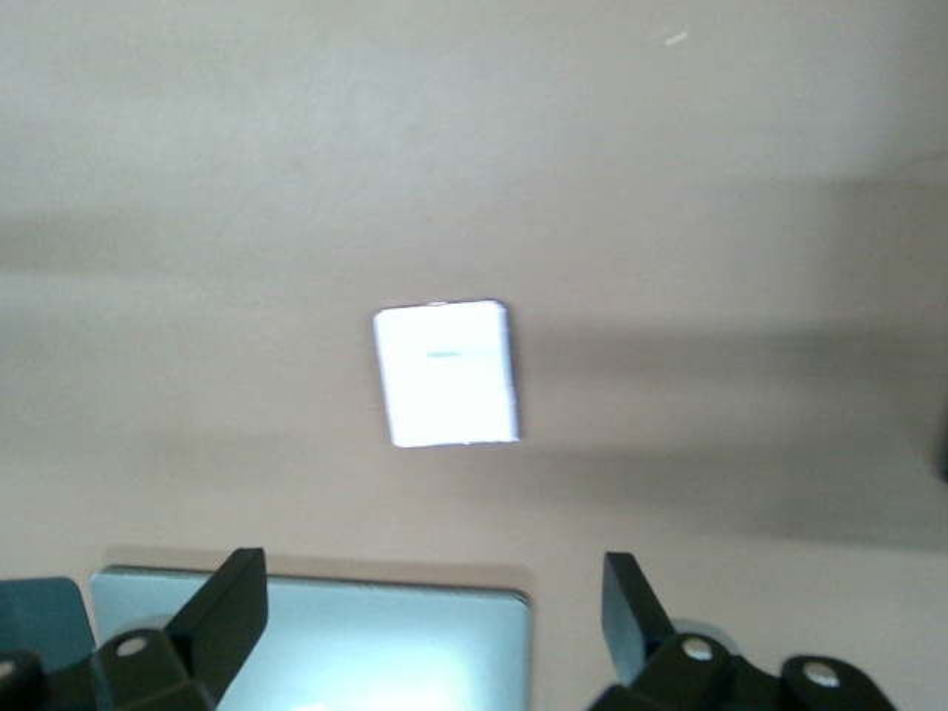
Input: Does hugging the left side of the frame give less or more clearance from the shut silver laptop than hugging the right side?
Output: less
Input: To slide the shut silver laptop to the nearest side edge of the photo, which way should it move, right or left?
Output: left
